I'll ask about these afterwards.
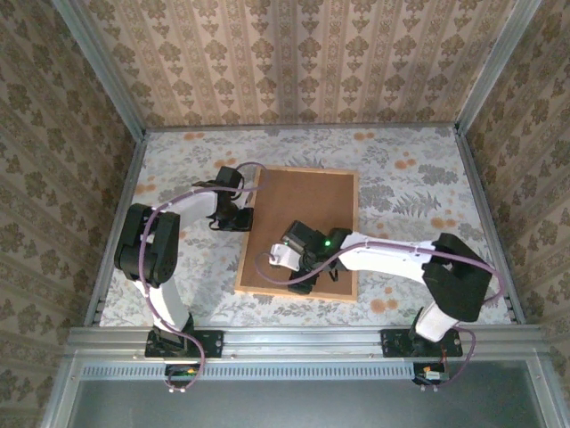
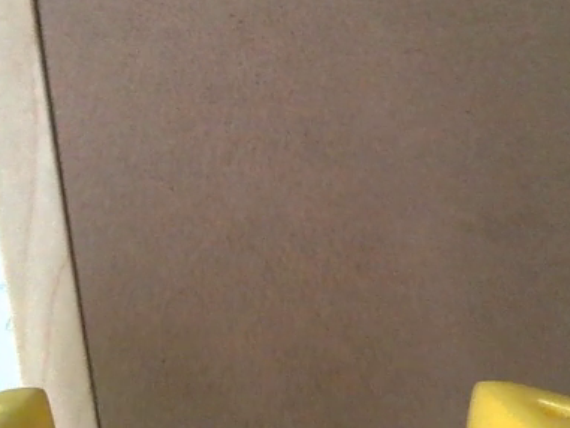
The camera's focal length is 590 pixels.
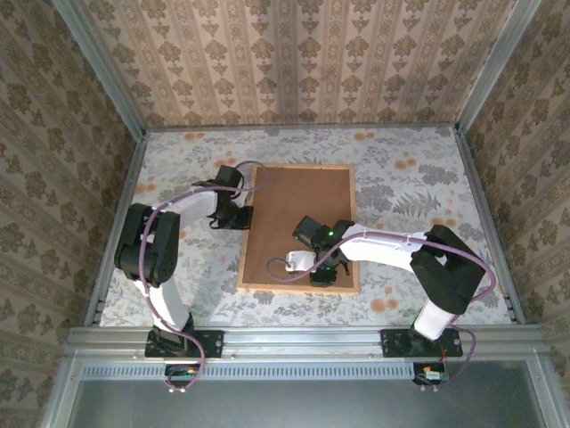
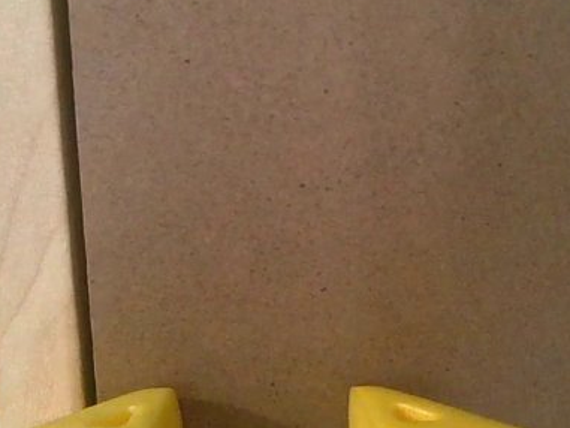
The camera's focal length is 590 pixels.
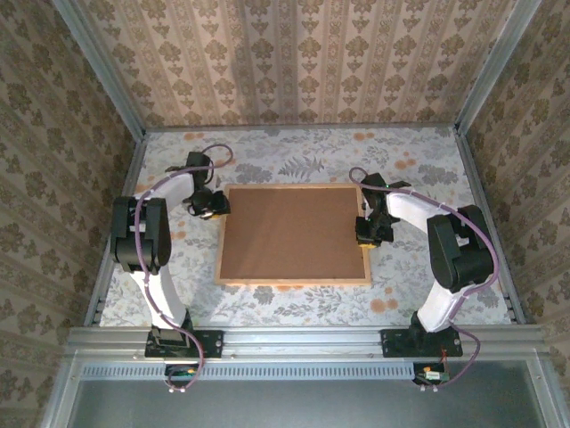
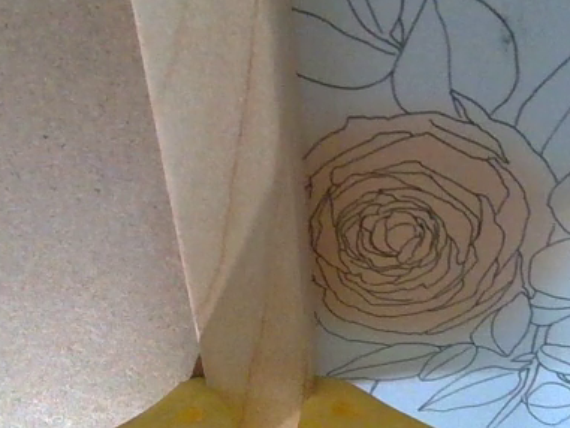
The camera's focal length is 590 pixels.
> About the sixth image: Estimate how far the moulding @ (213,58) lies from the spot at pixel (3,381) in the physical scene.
~79 millimetres
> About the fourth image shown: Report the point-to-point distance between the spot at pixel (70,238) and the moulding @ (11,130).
~18 millimetres
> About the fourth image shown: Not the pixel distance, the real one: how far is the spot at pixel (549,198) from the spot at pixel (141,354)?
~67 millimetres
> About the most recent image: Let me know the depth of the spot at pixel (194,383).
~91 millimetres
